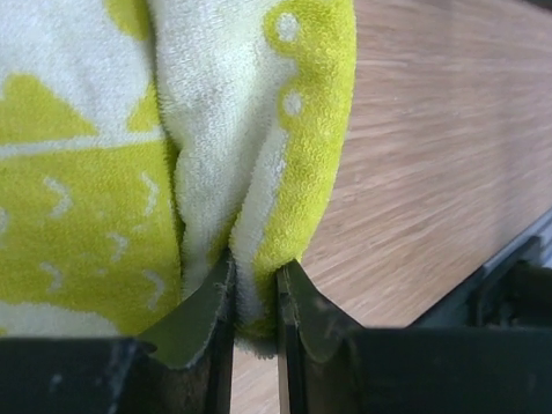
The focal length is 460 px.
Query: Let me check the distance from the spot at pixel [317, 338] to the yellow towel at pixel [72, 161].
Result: 8.2cm
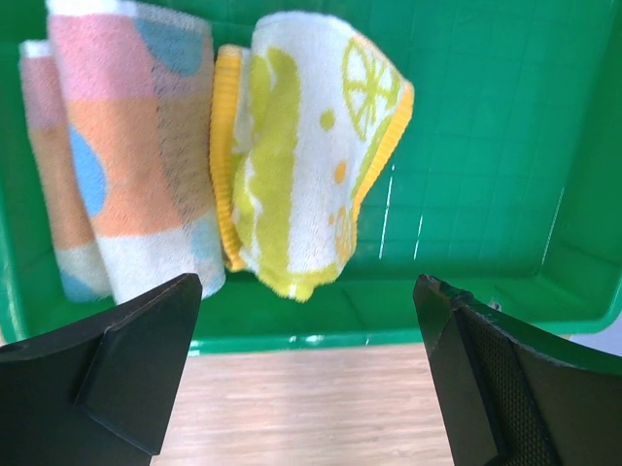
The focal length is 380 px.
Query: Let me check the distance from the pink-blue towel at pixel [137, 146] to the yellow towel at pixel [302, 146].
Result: 7.2cm
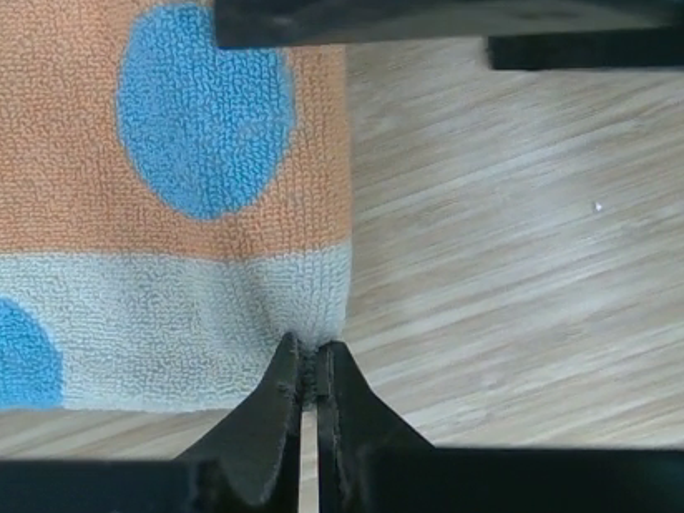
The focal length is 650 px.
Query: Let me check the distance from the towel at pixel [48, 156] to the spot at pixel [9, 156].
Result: 1.0cm
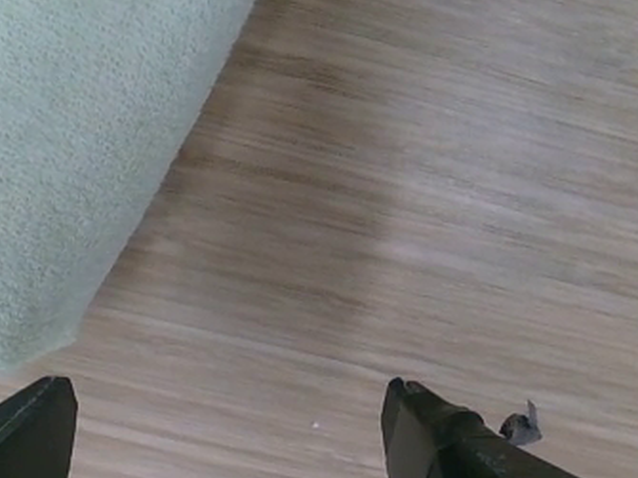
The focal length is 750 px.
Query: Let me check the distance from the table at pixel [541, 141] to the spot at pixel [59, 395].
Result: 11.6cm
